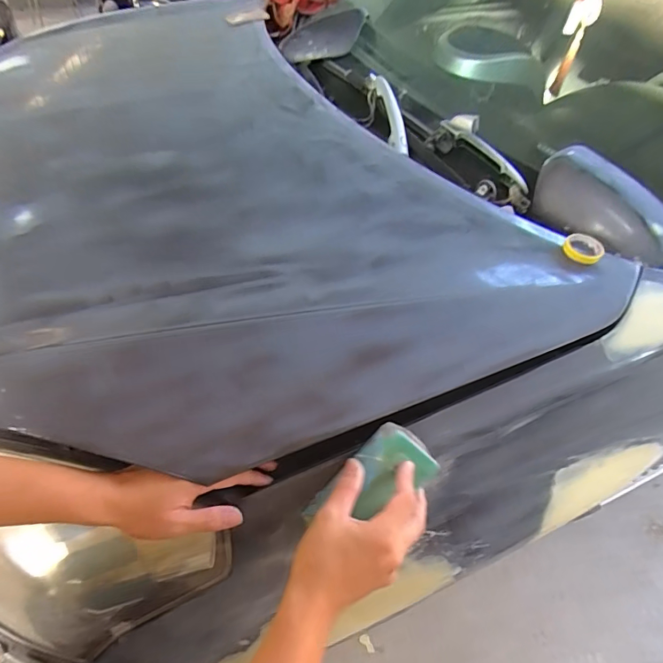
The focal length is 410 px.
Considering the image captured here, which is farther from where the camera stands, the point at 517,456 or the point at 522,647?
the point at 522,647

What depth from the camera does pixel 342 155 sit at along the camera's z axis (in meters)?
0.678

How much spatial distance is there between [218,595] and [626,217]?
0.710 meters

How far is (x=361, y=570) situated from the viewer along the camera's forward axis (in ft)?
1.124

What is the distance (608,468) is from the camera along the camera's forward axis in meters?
0.608

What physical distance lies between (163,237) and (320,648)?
481 millimetres

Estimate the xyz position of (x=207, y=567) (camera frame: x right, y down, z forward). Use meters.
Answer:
(-0.133, 0.253, 0.445)

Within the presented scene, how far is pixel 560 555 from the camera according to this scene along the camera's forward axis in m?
1.236

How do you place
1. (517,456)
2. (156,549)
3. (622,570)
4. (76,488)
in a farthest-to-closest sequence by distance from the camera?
(622,570), (517,456), (156,549), (76,488)

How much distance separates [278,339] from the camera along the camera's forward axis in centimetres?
45.6

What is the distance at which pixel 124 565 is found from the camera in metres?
0.450

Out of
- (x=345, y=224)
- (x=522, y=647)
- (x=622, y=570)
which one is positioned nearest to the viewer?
(x=345, y=224)

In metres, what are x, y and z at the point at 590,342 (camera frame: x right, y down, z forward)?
(0.307, 0.013, 0.492)

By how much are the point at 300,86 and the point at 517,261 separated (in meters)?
0.561

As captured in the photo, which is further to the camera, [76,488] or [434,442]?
[434,442]

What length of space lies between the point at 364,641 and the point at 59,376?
112.2 cm

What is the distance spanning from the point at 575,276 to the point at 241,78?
805 millimetres

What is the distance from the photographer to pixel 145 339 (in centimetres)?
45.2

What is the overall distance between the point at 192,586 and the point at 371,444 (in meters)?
0.252

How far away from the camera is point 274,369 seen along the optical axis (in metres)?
0.440

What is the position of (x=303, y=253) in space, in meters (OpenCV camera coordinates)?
(-0.036, -0.103, 0.546)

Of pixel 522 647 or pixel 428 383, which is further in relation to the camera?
pixel 522 647

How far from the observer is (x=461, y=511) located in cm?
52.9
